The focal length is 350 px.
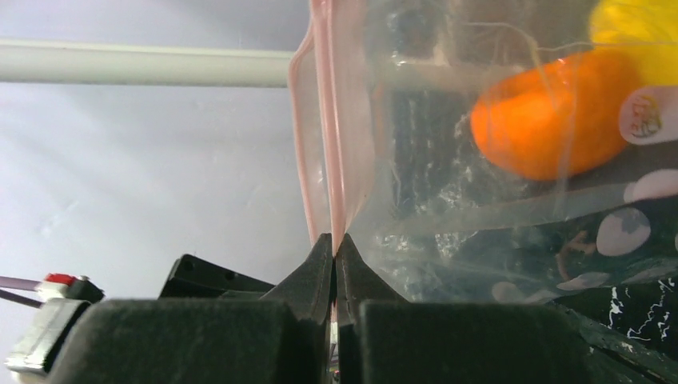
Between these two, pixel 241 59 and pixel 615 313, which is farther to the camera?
pixel 615 313

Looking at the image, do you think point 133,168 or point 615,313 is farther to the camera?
point 133,168

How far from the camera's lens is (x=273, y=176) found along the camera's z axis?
2.508 feet

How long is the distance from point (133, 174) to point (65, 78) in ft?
1.577

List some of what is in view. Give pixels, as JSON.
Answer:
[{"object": "zipper", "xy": [325, 120]}]

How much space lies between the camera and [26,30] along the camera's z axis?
60.9 centimetres

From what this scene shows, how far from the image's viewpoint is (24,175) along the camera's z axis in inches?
25.21

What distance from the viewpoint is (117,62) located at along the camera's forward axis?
0.261 meters

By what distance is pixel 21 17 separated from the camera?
60.4 cm

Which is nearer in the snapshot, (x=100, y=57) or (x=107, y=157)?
(x=100, y=57)

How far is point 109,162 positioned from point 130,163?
0.038 meters

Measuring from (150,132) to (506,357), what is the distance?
776mm

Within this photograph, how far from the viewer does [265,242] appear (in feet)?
2.562

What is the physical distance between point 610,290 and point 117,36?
849mm

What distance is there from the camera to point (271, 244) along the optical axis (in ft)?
2.576

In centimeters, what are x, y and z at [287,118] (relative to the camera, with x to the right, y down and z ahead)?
(-11.3, -16.8, 75.3)

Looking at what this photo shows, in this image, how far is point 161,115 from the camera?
0.687 meters

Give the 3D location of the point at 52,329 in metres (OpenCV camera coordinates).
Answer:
(-0.166, 0.077, 0.198)
